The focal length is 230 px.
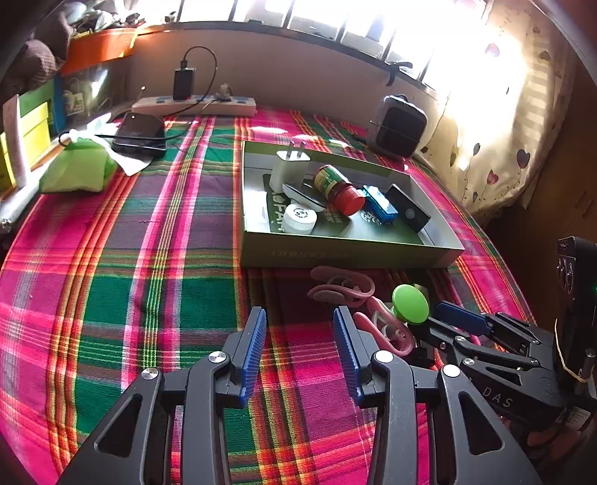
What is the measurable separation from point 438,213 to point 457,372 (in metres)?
0.248

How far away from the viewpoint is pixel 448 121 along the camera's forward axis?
513mm

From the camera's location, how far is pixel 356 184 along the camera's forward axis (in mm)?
294

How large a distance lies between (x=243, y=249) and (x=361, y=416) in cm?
13.4

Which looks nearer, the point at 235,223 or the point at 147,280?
the point at 147,280

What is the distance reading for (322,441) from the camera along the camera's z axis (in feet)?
0.328

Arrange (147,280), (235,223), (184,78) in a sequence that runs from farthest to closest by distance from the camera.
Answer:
1. (184,78)
2. (235,223)
3. (147,280)

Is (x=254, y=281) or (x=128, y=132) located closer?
(x=254, y=281)

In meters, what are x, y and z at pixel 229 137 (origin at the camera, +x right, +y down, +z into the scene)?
(-0.099, -0.169, 0.293)

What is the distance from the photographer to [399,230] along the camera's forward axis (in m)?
0.254

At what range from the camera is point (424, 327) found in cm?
14.2

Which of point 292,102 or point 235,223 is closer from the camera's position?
point 235,223

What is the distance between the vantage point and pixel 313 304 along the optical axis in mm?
161

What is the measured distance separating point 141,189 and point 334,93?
0.538 meters

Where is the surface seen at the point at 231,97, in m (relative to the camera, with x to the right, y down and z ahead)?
(-0.137, -0.322, 0.383)

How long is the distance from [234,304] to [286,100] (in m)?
0.556

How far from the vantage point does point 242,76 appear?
1.418 ft

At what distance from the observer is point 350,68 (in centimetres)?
44.7

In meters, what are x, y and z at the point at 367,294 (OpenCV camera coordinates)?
(0.050, 0.030, 0.158)

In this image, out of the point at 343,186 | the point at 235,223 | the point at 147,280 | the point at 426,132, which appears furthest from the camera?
the point at 426,132

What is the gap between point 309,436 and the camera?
0.101 m

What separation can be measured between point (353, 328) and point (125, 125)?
1.193 feet

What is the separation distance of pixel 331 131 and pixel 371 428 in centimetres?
51.1
